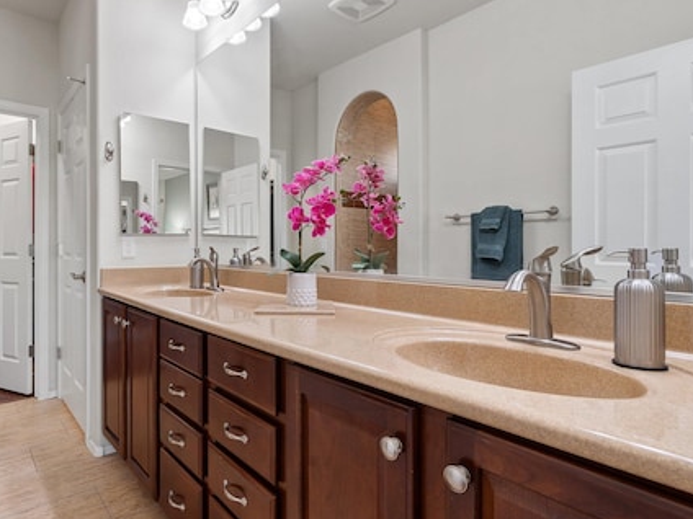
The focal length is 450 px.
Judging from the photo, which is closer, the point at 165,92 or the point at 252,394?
the point at 252,394

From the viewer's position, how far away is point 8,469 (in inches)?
75.6

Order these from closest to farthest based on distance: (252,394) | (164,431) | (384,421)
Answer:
(384,421) < (252,394) < (164,431)

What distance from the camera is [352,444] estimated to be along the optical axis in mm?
839

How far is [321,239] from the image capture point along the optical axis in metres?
1.82

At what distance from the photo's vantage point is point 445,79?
141 centimetres

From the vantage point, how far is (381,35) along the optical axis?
1.57 m

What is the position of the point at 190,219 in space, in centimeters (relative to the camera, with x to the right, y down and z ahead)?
(-93, -24, 255)

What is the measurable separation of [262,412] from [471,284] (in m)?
0.69

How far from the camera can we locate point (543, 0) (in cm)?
121

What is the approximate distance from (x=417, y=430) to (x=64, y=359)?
289 centimetres

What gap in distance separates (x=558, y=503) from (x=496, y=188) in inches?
35.5

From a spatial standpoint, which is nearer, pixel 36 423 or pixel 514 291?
pixel 514 291

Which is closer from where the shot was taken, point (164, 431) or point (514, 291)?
point (514, 291)

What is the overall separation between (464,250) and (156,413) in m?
1.21

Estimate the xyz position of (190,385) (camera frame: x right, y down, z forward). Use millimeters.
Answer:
(-489, 394, 1343)

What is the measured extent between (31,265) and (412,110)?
2800mm

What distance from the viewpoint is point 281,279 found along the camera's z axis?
2.01 m

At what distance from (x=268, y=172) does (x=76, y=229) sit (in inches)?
53.0

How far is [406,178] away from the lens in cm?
150

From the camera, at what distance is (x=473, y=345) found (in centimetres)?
111

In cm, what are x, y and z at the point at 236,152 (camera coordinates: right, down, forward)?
(-59, -57, 231)

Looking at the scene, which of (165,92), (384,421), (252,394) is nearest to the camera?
(384,421)
